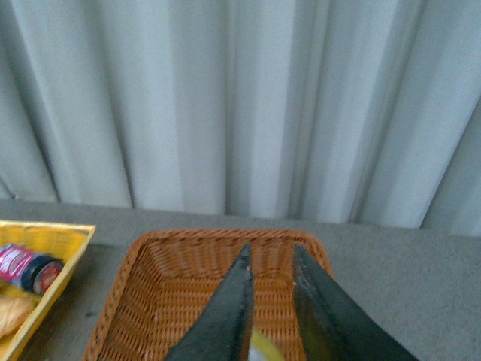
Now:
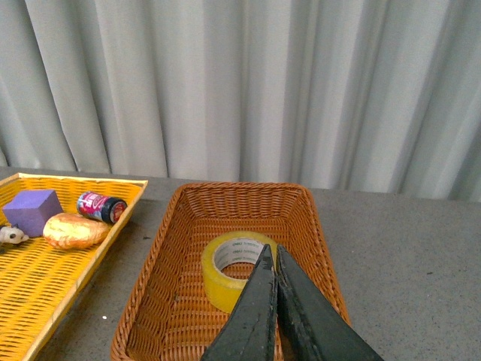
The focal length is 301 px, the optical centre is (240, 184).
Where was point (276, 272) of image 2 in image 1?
on the gripper
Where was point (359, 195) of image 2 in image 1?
[380, 233]
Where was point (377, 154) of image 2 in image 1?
[402, 179]
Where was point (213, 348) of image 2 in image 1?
on the gripper
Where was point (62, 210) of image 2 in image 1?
out of view
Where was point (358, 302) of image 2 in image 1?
out of view
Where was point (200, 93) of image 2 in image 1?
[169, 102]
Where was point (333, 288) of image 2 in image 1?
out of view
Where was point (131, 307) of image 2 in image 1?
out of view
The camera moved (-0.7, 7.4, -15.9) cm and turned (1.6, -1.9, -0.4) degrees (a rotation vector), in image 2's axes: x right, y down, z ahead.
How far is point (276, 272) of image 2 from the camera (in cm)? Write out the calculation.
Match in image 1: it moves with the camera, so can't triangulate
Estimated depth ≈ 8.3 cm
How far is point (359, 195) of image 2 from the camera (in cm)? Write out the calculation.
Match in image 1: (380, 233)
Lens distortion: small
With the camera's turn undone = (380, 233) rotated by (-1.6, 1.9, 0.4) degrees = (393, 244)
Disparity in y = 244 - 195 = 49 px
Pixels from centre = 244 - 184 = 60 px
Depth = (focal length × move down - pixels from centre × move ahead) / disparity = (301 × 7.4 - 60 × (-15.9)) / 49 = (2227.4 - (-954)) / 49 = 3181.4 / 49 = 64.9 cm
